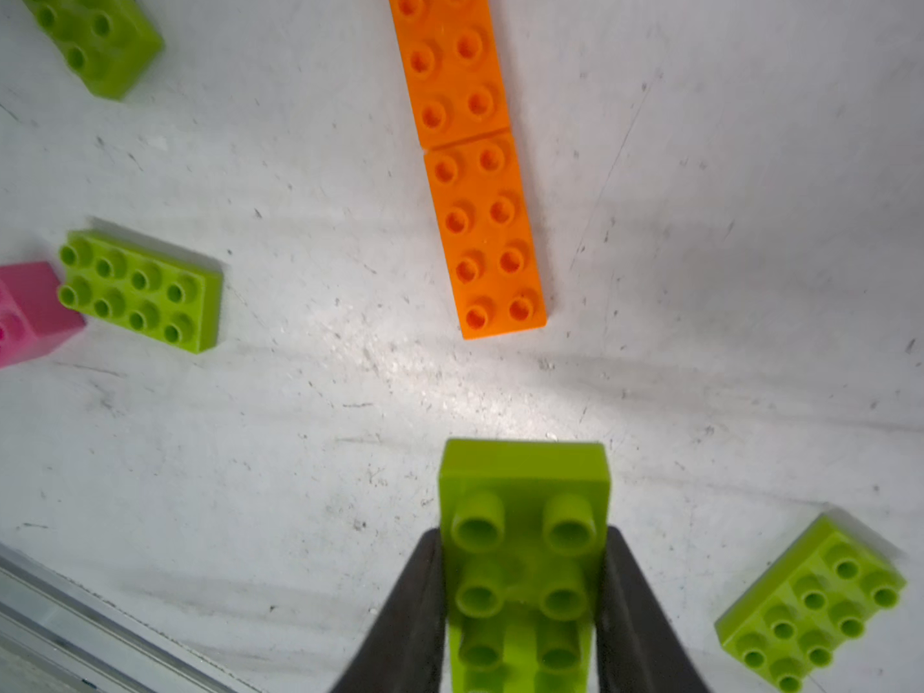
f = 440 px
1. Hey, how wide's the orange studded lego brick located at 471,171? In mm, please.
31 millimeters
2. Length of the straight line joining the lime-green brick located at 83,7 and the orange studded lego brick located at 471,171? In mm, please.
150 millimeters
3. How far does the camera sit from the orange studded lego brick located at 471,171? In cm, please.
14.6 centimeters
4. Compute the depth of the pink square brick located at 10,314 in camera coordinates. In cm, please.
17.6 centimeters
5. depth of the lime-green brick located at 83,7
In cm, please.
15.4 centimeters
